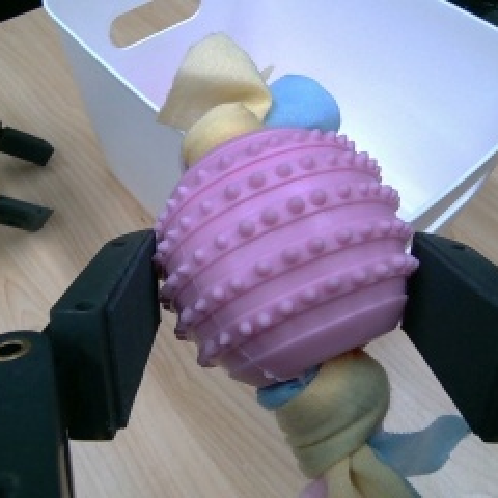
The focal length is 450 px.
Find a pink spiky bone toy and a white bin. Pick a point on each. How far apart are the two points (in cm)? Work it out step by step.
Pink spiky bone toy: pixel (285, 262), depth ~ 8.0 cm
White bin: pixel (438, 81), depth ~ 29.1 cm
Difference in the image plane ~ 16.2 cm
Depth difference = 29.1 - 8.0 = 21.1 cm
Total distance = sqrt(difference in the image plane**2 + depth difference**2) = sqrt(16.2**2 + 21.1**2) = 26.6 cm
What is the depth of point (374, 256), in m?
0.086
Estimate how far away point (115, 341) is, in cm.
7.3
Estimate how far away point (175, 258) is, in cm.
9.3
